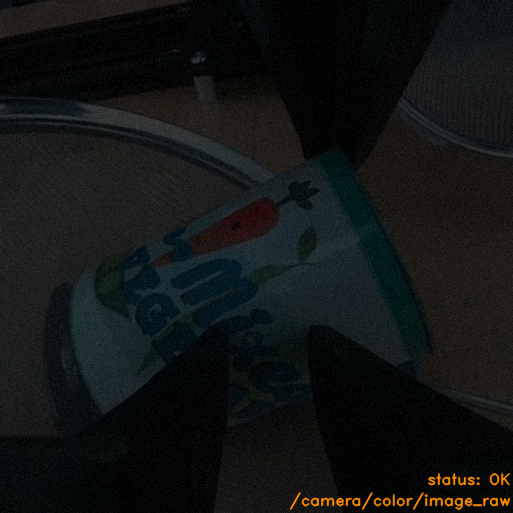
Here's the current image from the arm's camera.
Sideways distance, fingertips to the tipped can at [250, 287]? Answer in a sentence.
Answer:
Seen from the wrist camera, the tipped can at [250, 287] is offset from the fingertips by 4 mm to the left.
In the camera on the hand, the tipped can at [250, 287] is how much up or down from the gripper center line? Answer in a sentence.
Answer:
The gripper's vertical error to the tipped can at [250, 287], expressed in its own frame, is 12 mm up.
